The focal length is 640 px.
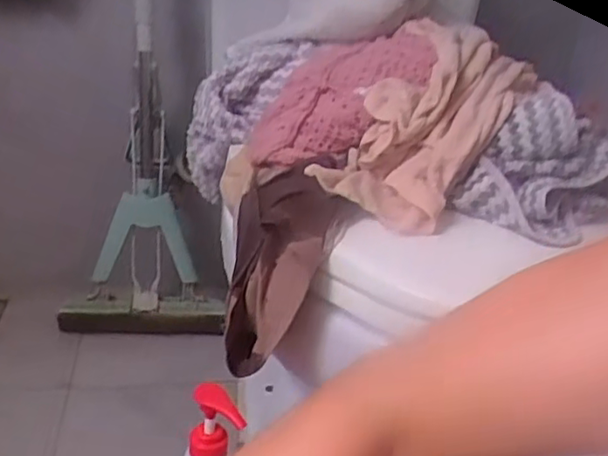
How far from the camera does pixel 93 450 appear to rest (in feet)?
2.768

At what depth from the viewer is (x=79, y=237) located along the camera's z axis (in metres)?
1.304

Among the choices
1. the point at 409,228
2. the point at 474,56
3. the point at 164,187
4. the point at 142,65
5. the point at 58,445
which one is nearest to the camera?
the point at 409,228

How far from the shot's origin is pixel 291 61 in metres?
0.684

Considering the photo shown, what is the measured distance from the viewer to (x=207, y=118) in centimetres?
67.5

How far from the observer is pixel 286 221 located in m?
0.475

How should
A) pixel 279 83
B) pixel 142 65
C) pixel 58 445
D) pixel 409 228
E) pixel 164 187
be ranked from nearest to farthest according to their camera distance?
pixel 409 228
pixel 279 83
pixel 58 445
pixel 142 65
pixel 164 187

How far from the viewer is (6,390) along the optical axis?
923mm

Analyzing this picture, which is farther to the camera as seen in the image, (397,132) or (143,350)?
(143,350)

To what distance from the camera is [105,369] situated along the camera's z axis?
993mm

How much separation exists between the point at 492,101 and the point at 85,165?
0.907 meters

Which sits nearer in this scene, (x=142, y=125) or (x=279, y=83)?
(x=279, y=83)

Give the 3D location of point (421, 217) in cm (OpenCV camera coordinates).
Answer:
(8.7, -0.8, 47.7)

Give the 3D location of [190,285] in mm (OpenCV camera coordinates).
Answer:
(-193, 97, 1096)

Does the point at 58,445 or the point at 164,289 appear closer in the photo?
the point at 58,445

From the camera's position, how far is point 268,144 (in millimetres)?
555

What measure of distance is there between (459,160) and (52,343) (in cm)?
79.1

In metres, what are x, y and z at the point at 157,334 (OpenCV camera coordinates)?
(-0.247, 0.179, 1.087)

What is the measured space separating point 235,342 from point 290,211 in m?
0.114

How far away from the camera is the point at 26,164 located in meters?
1.207

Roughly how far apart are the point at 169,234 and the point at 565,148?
0.711 meters

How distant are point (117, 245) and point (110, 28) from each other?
0.345 meters

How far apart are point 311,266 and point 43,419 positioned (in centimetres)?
59.7
